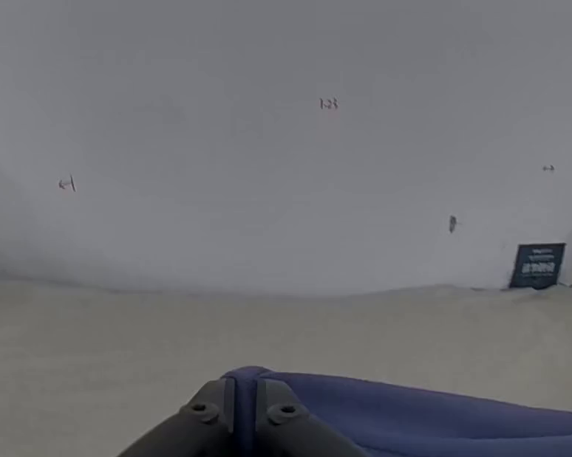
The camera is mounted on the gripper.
Operator: What's the difference between how far the spot at pixel 57,245 is and how far the spot at pixel 68,4 is from the camera?
a. 741 mm
b. 419 mm
c. 134 mm
d. 237 mm
Robot: d
Operator: What's the difference between how far the spot at pixel 323,276 is and how far the spot at pixel 456,5 is from the camera?
a. 249 mm
b. 506 mm
Robot: a
Operator: How far away does the spot at pixel 297,139 sit from the point where this was shot?
a. 261 mm
b. 937 mm
c. 495 mm
Robot: b
Operator: I'd like the distance from the camera to the spot at pixel 178,252.
a. 1035 mm
b. 1469 mm
Robot: a
Operator: What is the depth value of the spot at pixel 254,234?
a. 634 mm
b. 1022 mm
Robot: b
